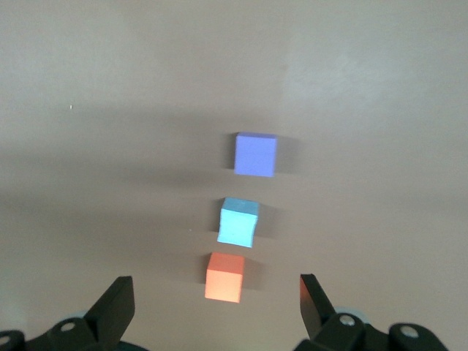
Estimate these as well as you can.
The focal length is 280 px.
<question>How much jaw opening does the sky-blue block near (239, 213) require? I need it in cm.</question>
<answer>Around 5.9 centimeters.</answer>
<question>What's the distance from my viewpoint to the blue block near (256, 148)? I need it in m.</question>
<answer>Around 0.428 meters.</answer>
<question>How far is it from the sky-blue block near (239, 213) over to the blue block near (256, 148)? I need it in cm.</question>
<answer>Around 11.3 centimeters.</answer>
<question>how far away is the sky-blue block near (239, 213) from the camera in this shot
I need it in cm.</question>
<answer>Around 46.4 centimeters.</answer>
